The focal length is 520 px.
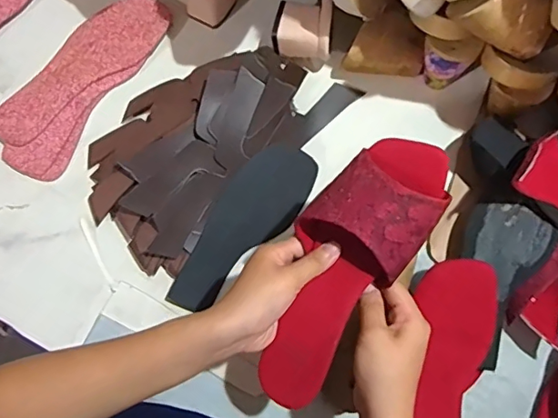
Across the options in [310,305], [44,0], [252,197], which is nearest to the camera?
[310,305]

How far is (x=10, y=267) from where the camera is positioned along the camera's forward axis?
1.880 feet

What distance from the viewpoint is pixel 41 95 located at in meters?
0.602

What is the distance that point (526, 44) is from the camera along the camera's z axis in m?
0.487

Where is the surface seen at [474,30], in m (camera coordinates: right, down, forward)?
(0.176, -0.161, 0.474)

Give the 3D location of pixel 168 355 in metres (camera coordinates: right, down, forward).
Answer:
(-0.081, 0.108, 0.382)

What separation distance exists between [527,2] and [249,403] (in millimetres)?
462

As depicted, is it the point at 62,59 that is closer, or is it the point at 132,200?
the point at 132,200

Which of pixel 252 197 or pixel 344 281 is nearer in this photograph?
pixel 344 281

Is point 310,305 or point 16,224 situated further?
point 16,224

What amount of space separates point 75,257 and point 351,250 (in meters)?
0.319

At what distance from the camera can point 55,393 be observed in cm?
36.7

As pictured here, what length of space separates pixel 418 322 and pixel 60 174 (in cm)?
42.4

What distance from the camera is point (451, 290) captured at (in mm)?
525

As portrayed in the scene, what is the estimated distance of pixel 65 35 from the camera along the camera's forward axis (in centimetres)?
62.3

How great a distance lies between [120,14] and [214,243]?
307mm

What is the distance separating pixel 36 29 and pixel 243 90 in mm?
285

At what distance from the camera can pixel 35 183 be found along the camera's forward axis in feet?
1.932

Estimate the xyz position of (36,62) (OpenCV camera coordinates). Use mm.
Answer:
(-289, -175, 616)

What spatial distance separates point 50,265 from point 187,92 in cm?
24.6

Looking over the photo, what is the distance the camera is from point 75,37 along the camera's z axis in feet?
2.040

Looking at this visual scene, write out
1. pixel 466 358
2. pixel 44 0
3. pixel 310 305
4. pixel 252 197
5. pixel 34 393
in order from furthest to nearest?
pixel 44 0, pixel 252 197, pixel 466 358, pixel 310 305, pixel 34 393

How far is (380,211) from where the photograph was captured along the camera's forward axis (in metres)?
0.397
